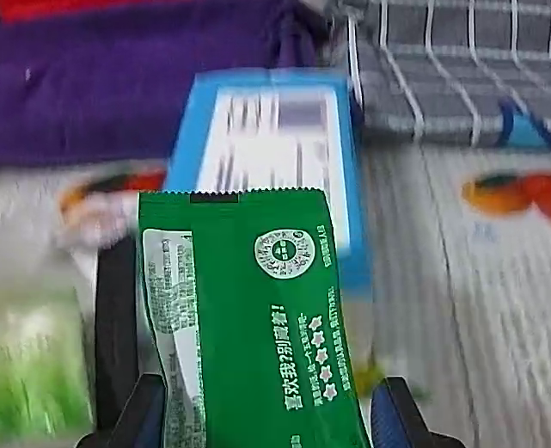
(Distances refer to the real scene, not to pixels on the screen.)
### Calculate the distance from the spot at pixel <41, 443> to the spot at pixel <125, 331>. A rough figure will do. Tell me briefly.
roughly 0.06 m

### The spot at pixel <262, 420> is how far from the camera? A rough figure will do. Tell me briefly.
Close to 0.11 m.

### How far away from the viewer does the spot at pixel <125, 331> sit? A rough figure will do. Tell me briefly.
About 0.23 m from the camera.

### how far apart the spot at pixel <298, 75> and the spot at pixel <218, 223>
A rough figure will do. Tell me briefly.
Estimated: 0.17 m.

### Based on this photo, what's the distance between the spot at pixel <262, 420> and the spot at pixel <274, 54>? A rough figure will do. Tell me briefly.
About 0.33 m.

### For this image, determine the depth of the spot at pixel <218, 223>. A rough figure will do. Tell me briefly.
About 0.14 m from the camera.

